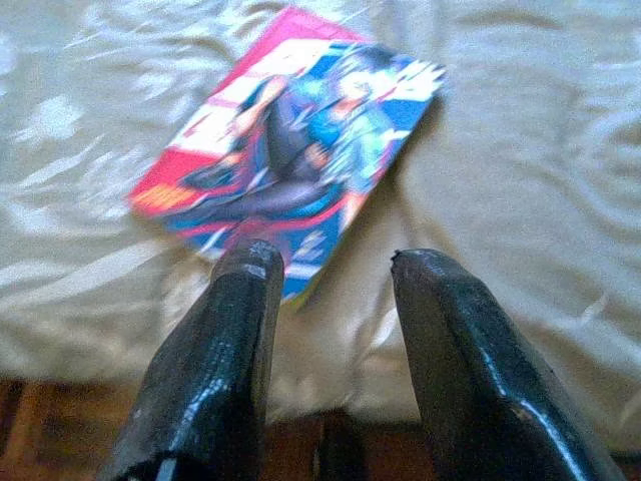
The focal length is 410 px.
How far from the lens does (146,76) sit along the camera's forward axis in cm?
31.4

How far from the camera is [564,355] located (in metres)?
0.25

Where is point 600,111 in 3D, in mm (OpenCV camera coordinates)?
(209, -93, 292)

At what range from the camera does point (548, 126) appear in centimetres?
28.9

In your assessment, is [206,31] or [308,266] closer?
[308,266]

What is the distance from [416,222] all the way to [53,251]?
0.25 m

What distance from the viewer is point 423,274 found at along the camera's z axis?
8.1cm

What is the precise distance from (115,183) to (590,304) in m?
0.33

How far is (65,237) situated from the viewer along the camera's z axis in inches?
11.00

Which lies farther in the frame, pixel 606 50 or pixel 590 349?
pixel 606 50

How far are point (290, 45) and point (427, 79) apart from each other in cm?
10.7

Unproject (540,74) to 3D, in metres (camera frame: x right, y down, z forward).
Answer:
(0.171, -0.125, 0.304)

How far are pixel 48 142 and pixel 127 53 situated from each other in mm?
94

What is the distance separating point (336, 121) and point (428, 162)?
0.07 m

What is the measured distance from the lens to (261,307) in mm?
69

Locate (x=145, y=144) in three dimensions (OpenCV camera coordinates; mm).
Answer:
(-127, -69, 294)

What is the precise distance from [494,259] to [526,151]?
86 mm

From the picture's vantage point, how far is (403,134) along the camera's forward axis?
27.3 cm

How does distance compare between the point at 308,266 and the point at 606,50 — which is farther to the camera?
the point at 606,50

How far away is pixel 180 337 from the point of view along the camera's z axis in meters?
0.06

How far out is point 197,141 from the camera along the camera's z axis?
284 mm
